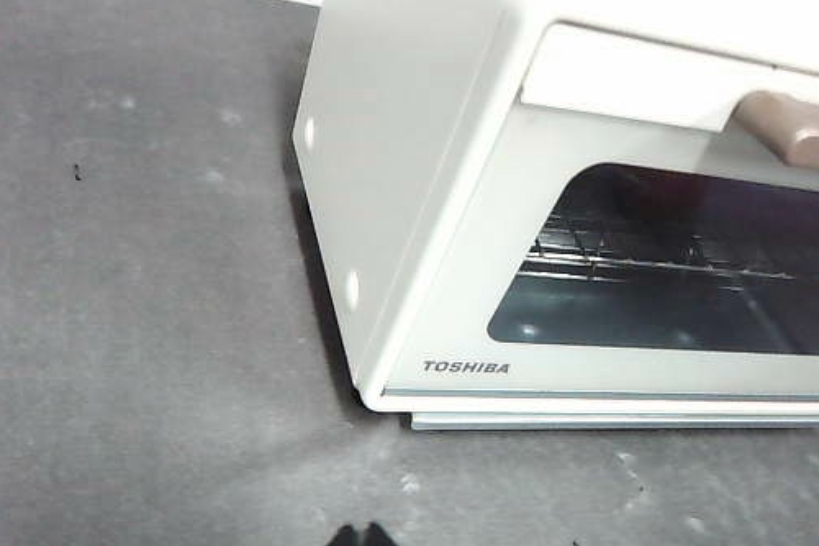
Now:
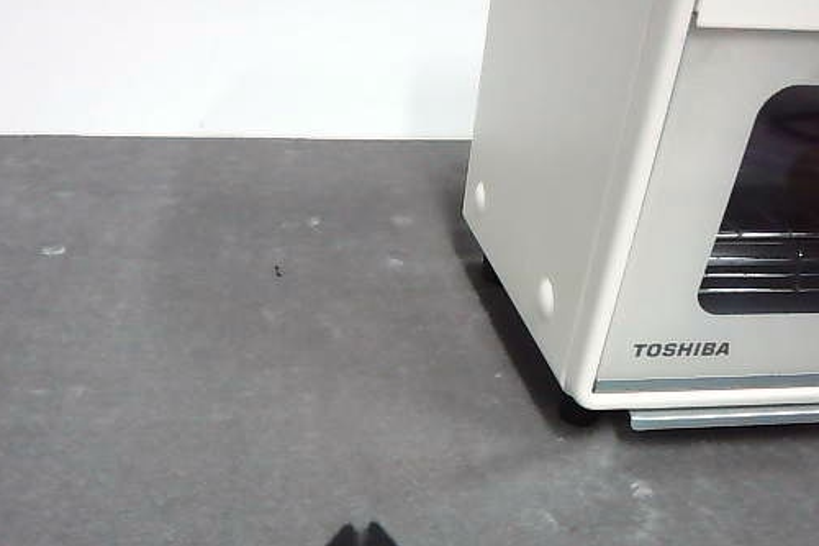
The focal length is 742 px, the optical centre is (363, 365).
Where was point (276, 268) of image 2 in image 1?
[75, 167]
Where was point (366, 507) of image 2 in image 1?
[140, 500]
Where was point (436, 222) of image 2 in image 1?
[267, 124]
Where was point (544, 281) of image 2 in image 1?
[352, 277]
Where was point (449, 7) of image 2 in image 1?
out of view
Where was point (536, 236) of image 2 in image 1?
[352, 219]
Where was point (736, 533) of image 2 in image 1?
[481, 535]
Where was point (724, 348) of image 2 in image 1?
[504, 368]
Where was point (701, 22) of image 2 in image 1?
[525, 99]
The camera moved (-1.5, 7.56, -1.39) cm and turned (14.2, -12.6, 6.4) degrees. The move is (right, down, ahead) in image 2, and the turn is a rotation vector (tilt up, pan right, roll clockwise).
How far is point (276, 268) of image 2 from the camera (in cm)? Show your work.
Match in image 1: (75, 167)
Lens distortion: small
With the camera's turn undone = (75, 167) rotated by (-14.2, 12.6, -6.4) degrees = (248, 383)
Parallax in y = 383 - 268 = 115 px
Pixels from centre = 383 - 365 = 18 px
Depth = (focal length · move down - pixels from centre · move ahead) / parallax = (742 · 7.56 - 18 · (-1.39)) / 115 = (5609.52 - (-25.02)) / 115 = 5634.54 / 115 = 49.0 cm
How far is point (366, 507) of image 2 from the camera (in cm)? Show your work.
Match in image 1: (140, 500)
Lens distortion: small
With the camera's turn undone = (140, 500) rotated by (-14.2, 12.6, -6.4) degrees = (326, 710)
Parallax in y = 710 - 507 = 203 px
Pixels from centre = 710 - 365 = 345 px
Depth = (focal length · move down - pixels from centre · move ahead) / parallax = (742 · 7.56 - 345 · (-1.39)) / 203 = (5609.52 - (-479.55)) / 203 = 6089.07 / 203 = 30.0 cm
